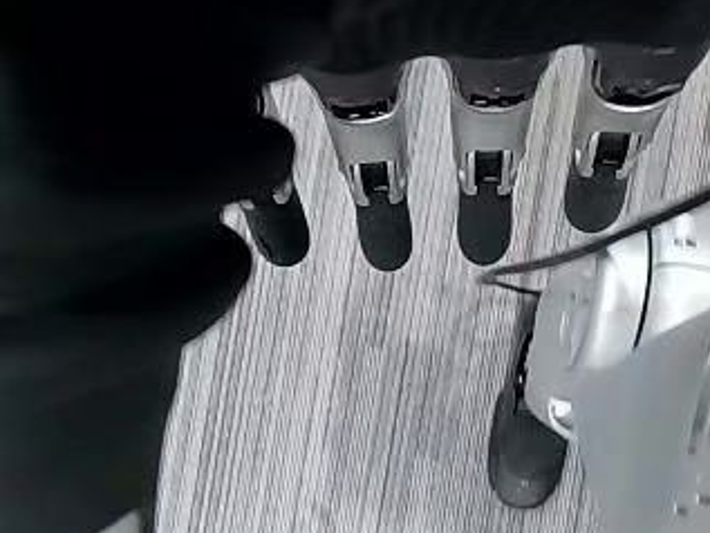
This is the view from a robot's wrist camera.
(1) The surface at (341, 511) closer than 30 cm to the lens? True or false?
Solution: false
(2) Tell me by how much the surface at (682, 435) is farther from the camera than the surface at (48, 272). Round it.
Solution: The surface at (682, 435) is farther by 10 cm.
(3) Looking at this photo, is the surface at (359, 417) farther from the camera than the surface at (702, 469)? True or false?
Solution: true
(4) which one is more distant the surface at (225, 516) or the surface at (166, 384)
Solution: The surface at (225, 516) is the farther one.
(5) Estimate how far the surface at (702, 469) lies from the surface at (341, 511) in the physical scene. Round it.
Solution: Roughly 50 cm in a straight line.
